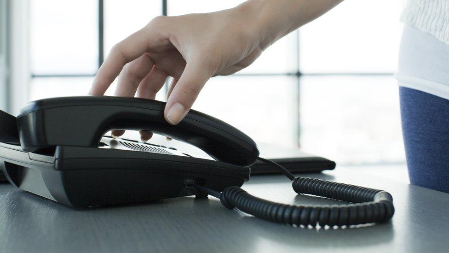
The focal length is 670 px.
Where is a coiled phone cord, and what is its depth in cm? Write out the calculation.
Location: (313, 214)
Opposite edges: (196, 186), (393, 207)
Size in the image = sqrt((393 - 196)**2 + (207 - 186)**2) = 198 px
Real size ~ 15.4 cm
Depth = focal length * real size / size in the image = 670 * 15.4 / 198 = 52.1 cm
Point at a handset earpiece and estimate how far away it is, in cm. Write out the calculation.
Location: (126, 116)
Opposite edges: (17, 116), (255, 144)
Size in the image = sqrt((255 - 17)**2 + (144 - 116)**2) = 240 px
Real size ~ 20.5 cm
Depth = focal length * real size / size in the image = 670 * 20.5 / 240 = 57.2 cm
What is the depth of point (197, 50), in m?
0.65
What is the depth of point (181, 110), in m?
0.60
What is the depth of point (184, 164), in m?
0.60
